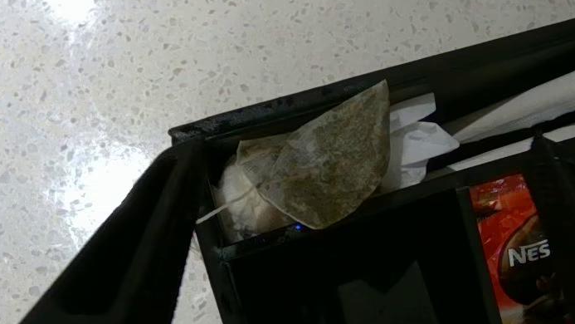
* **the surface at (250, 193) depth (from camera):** 0.15 metres
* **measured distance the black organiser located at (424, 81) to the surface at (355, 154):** 0.04 metres
